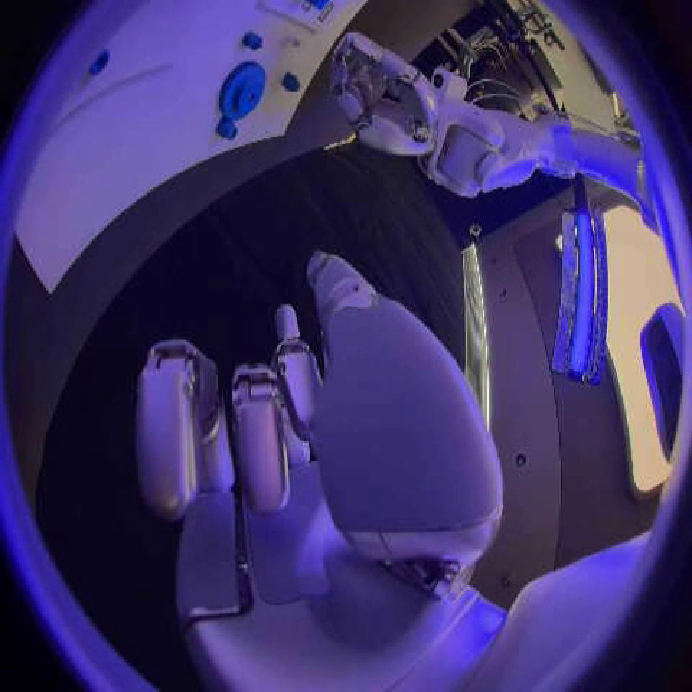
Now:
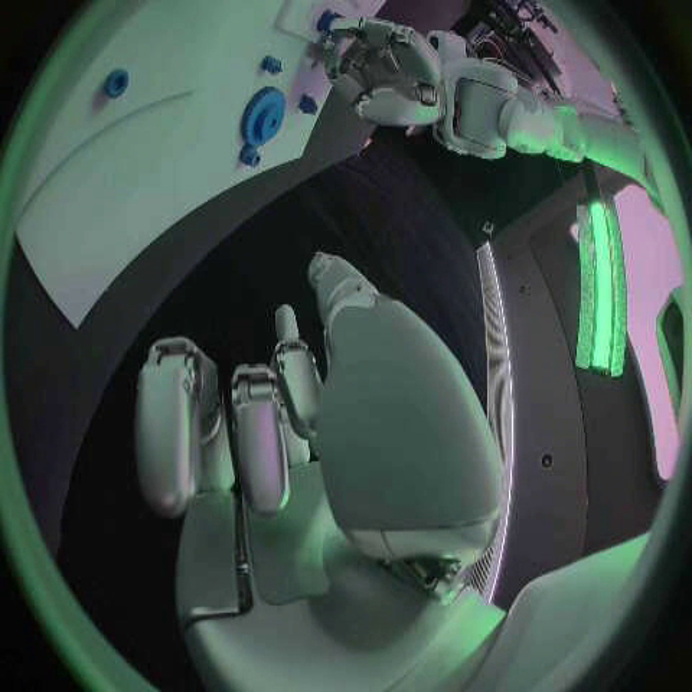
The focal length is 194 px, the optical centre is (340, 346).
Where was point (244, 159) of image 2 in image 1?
[221, 131]
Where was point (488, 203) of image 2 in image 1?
[477, 207]
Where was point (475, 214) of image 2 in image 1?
[462, 215]
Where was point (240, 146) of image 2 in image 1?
[217, 118]
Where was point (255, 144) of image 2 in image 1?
[233, 118]
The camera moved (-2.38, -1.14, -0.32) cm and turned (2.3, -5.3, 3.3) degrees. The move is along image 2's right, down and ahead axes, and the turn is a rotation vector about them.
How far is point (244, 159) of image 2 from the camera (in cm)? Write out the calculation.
Match in image 1: (221, 131)
Lens distortion: too large to triangulate
Estimated depth ≈ 17.8 cm
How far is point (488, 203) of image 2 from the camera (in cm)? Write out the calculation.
Match in image 1: (477, 207)
Lens distortion: too large to triangulate
Estimated depth ≈ 180.2 cm
